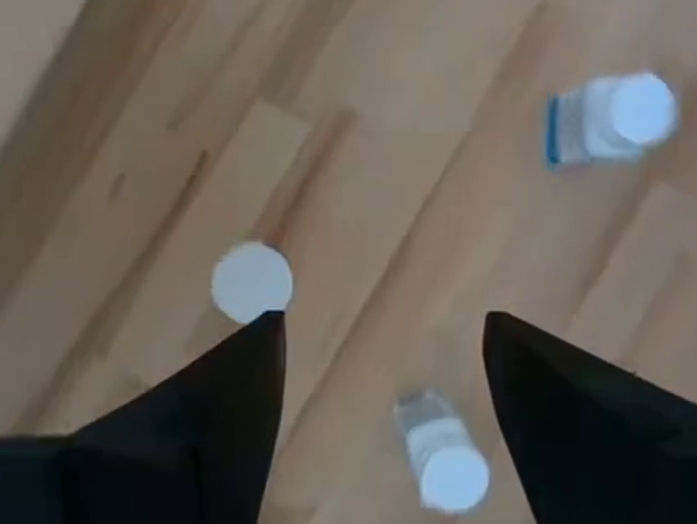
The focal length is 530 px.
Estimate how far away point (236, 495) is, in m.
0.074
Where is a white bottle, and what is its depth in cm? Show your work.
Location: (450, 469)
Endpoints: (412, 461), (471, 443)
Apparent size = √((471 − 412)² + (461 − 443)²) = 62 px
True size ≈ 3.6 cm
Distance from the camera = focal length × true size ÷ apparent size = 530 × 3.6 ÷ 62 = 30.8 cm
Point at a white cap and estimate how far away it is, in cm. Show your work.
Location: (251, 272)
Endpoints: (214, 296), (288, 265)
Apparent size = √((288 − 214)² + (296 − 265)²) = 80 px
True size ≈ 4.4 cm
Distance from the camera = focal length × true size ÷ apparent size = 530 × 4.4 ÷ 80 = 29.1 cm
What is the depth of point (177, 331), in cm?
35.7
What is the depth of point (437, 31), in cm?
36.3
